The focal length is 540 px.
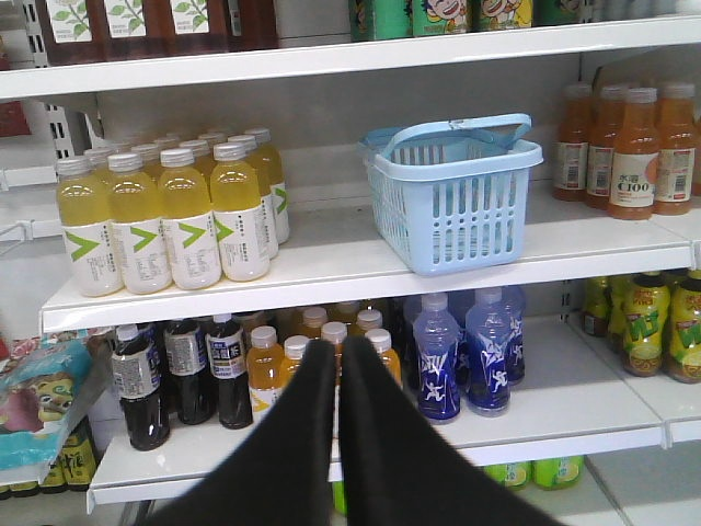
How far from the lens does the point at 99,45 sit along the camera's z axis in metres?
0.65

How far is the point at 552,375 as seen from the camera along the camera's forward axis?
97.9cm

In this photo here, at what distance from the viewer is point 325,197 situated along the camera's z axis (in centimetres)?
104.9

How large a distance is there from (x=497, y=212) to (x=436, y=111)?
0.38 meters

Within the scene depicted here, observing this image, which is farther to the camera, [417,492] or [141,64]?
[141,64]

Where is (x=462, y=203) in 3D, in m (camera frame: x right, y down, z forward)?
(0.158, -0.048, 0.674)

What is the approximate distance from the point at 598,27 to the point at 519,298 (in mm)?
461

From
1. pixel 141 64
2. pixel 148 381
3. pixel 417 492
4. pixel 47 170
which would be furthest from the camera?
pixel 47 170

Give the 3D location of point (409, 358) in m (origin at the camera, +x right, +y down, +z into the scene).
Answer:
(0.127, 0.206, 0.949)

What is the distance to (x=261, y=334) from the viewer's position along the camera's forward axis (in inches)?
32.75

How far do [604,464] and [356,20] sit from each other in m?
0.97

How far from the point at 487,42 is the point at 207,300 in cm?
47.5

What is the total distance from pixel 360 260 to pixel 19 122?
2.029ft

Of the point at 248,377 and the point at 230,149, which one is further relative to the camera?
the point at 248,377

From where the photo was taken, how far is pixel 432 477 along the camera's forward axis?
0.245ft

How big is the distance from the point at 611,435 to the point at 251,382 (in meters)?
0.56

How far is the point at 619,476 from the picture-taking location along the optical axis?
106.2 cm

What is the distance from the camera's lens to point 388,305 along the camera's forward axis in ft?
3.28

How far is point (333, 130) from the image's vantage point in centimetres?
101.1

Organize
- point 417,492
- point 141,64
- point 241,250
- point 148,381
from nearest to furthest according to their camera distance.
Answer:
point 417,492
point 141,64
point 241,250
point 148,381

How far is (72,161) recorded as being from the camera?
2.255ft

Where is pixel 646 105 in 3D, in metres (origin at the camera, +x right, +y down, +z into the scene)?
(0.454, -0.199, 0.795)

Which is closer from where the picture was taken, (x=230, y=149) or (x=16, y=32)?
(x=230, y=149)
